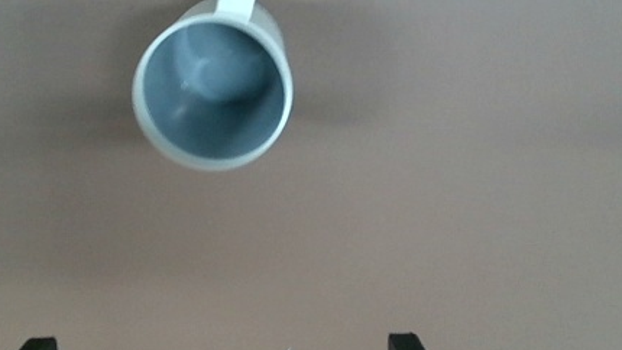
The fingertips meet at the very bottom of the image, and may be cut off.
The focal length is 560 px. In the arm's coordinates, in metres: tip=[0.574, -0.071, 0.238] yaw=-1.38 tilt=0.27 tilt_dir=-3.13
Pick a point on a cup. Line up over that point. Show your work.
Cup: at (211, 80)
Spot straight below the gripper: (253, 144)
Gap right in the picture: about -0.032 m
Gap up in the picture: about 0.014 m
Picture right, in the arm's axes = (cos(yaw), sin(yaw)) = (cos(-1.38), sin(-1.38)) = (0.190, -0.982)
Picture up, in the arm's axes = (-sin(yaw), cos(yaw)) = (0.982, 0.190)
Move = gap right * picture right + gap up * picture up = -0.032 * (0.190, -0.982) + 0.014 * (0.982, 0.190) = (0.008, 0.034) m
New position = tip + move = (0.574, -0.071) + (0.008, 0.034) = (0.582, -0.037) m
Distance to move = sqrt(0.008^2 + 0.034^2) = 0.035 m
Already lined up (within 0.02 m)? 0.035 >= 0.02, so no
